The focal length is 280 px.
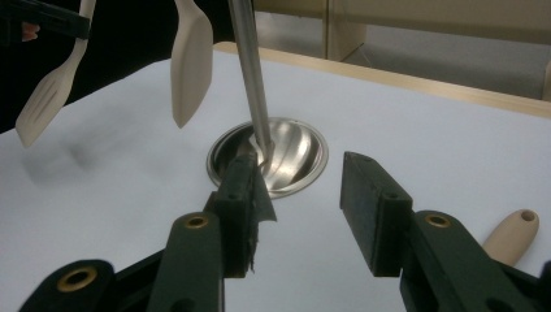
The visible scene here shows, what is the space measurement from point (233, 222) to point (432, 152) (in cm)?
32.2

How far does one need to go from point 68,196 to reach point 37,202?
35mm

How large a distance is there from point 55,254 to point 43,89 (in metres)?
0.20

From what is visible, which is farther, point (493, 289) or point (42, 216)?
point (42, 216)

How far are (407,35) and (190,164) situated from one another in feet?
7.76

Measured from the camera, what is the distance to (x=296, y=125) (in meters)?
0.37

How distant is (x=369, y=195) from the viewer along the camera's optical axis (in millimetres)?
77

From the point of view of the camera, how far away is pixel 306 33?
2.07 m

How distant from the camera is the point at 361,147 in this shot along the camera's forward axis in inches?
13.61

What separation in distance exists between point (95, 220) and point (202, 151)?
0.14 m

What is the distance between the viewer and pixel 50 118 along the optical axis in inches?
12.53

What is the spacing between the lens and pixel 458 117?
14.62 inches

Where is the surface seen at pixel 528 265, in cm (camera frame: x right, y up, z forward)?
(19.8, -8.6, 22.0)

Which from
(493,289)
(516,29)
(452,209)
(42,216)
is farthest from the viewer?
(516,29)

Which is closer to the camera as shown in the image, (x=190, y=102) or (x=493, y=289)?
(x=493, y=289)

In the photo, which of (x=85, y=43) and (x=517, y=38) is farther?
(x=517, y=38)

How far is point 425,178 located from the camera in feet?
0.98

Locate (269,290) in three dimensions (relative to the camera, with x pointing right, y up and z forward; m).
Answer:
(-0.004, -0.107, 0.224)

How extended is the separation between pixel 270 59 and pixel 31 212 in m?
0.48

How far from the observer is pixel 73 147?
389 mm

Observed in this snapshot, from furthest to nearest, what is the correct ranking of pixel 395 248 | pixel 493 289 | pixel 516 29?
1. pixel 516 29
2. pixel 395 248
3. pixel 493 289

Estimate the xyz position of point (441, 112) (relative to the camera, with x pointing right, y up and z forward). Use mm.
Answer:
(228, 59, 384)

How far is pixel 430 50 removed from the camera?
2.00m
